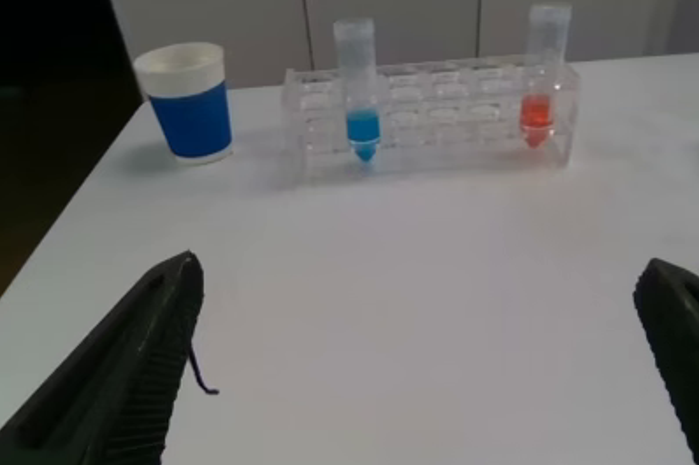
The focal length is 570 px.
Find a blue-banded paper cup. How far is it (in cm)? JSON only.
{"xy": [178, 69], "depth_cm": 51.5}
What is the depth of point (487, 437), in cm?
28.3
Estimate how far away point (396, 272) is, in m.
0.39
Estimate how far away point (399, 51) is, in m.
1.35
